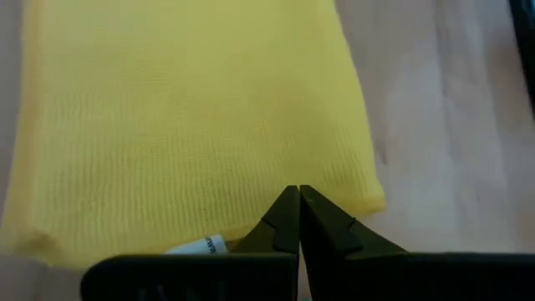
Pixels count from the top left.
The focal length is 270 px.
Query: How far away is the yellow cloth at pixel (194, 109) from the hand's fingertips in inches? Return JSON.
Result: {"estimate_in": 2.4}
Query: Give the end-effector-frame move to the small white label, all three parts. Report lengths in inches. Return JSON. Count left and up and forward as positive.
Result: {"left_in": 1.6, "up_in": -0.5, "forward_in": -0.5}
